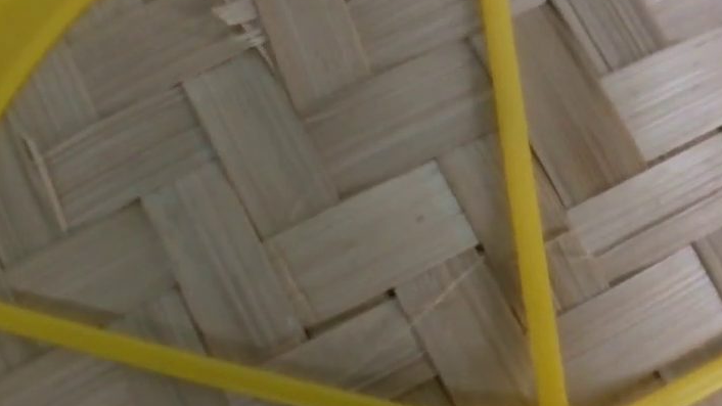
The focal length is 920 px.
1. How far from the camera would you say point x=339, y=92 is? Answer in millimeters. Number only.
149
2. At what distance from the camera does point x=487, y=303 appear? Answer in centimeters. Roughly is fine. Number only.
14
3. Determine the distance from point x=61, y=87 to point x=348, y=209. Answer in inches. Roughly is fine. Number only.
2
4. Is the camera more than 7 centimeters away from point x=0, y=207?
yep
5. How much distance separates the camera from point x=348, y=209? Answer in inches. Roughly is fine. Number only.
6
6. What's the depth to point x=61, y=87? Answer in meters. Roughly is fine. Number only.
0.15
